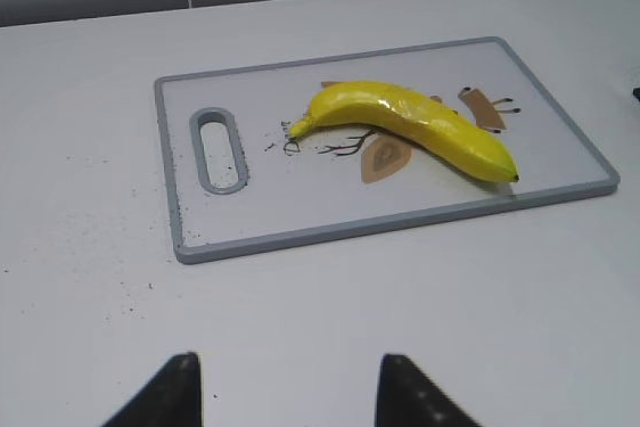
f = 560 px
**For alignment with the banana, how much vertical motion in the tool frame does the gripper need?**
0.018 metres up.

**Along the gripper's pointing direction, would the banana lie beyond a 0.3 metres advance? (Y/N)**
Y.

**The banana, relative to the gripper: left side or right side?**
Right.

